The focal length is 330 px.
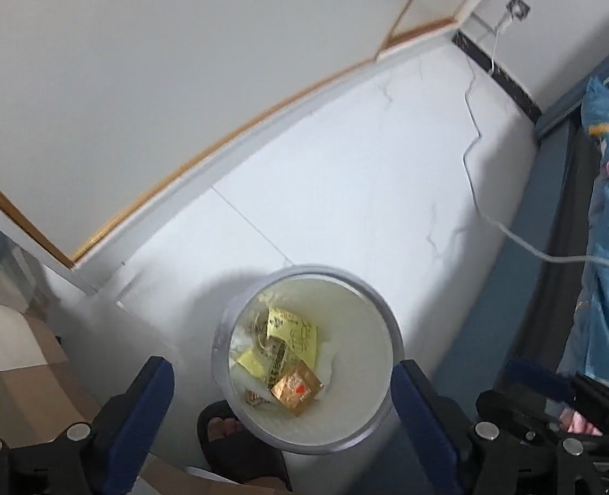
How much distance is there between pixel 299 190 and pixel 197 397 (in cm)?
42.6

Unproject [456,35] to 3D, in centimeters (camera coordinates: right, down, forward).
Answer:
(65.5, -90.8, 109.7)

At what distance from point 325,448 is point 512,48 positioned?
146.5 centimetres

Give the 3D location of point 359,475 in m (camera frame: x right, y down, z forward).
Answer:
(0.104, 0.388, 0.475)

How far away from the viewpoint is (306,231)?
630 millimetres

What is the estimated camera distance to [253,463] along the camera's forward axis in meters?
0.402

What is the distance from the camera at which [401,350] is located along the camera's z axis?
0.347 metres

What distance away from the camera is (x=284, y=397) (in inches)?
16.90

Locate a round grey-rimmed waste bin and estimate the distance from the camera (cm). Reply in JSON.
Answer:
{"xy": [381, 321], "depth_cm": 36.5}

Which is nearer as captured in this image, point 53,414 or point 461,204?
point 53,414

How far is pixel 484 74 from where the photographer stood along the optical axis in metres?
1.119

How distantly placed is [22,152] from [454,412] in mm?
324

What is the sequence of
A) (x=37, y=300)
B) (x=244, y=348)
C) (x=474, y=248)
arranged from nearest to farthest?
1. (x=37, y=300)
2. (x=244, y=348)
3. (x=474, y=248)

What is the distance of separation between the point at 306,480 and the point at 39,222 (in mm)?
540

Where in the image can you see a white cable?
(515,239)

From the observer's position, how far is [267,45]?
383 mm

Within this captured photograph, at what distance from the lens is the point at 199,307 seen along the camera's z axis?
530 mm

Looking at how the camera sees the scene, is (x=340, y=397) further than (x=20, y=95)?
Yes

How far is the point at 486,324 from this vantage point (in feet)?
1.720
